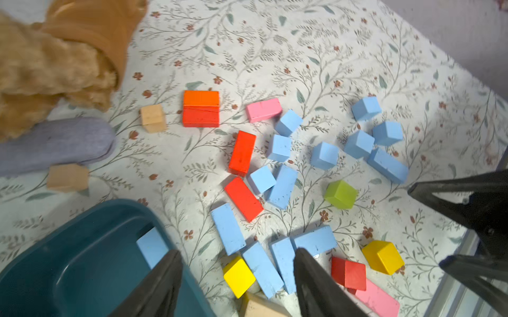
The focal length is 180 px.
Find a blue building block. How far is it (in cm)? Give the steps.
Location: (283, 186)
Edge pixels: (275, 206), (292, 168)
Size in the image = √((292 - 275)² + (206 - 168)²) = 42 px
True size ≈ 6.2 cm
Distance = focal length · true size / size in the image = 180 · 6.2 / 42 = 26.6 cm
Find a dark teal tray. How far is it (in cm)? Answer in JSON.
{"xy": [82, 247], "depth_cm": 22.4}
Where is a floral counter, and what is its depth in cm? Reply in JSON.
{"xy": [330, 55], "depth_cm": 37.7}
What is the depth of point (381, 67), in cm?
38.5
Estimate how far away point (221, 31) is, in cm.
35.9
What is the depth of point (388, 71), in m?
0.384
